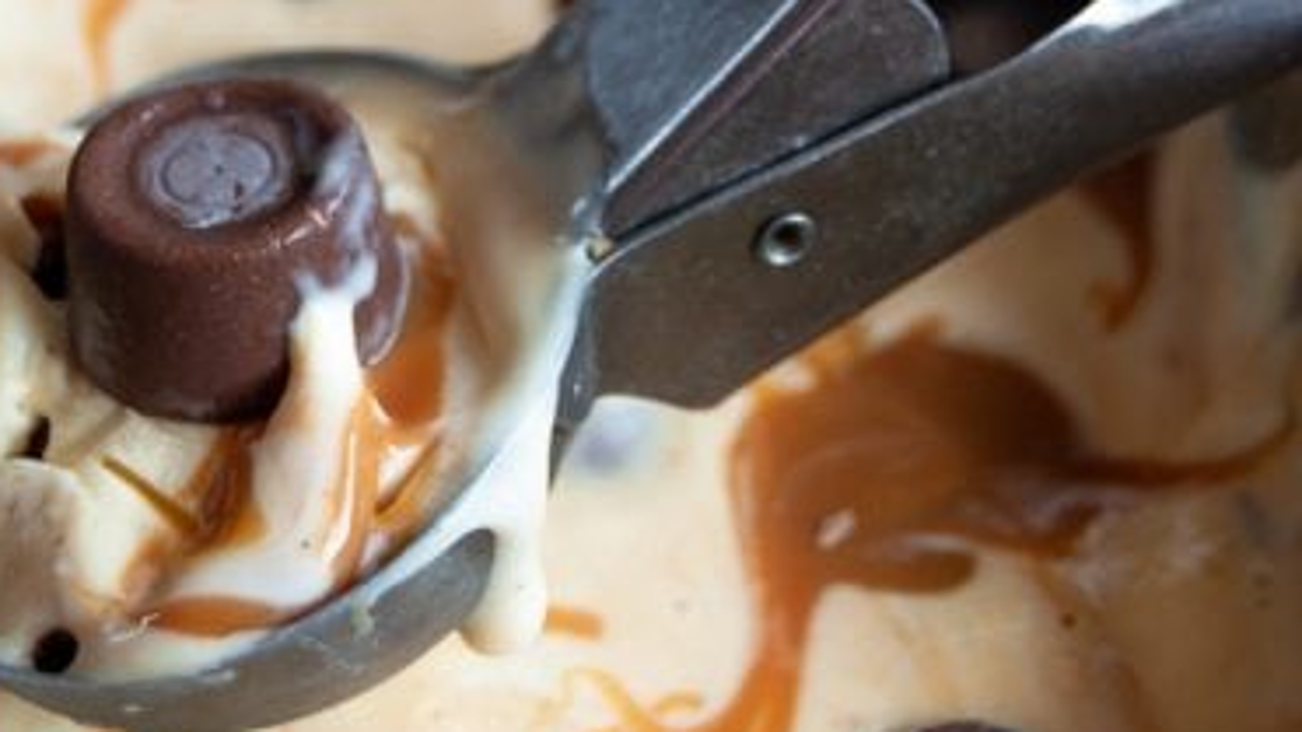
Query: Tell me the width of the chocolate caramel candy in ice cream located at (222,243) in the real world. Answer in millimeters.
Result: Approx. 27 mm
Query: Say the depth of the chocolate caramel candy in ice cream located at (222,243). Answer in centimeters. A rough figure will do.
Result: Approx. 30 cm
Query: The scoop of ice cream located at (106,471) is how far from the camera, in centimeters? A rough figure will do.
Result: Approx. 30 cm
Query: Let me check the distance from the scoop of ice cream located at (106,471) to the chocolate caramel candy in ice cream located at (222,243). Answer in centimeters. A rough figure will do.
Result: Approx. 2 cm
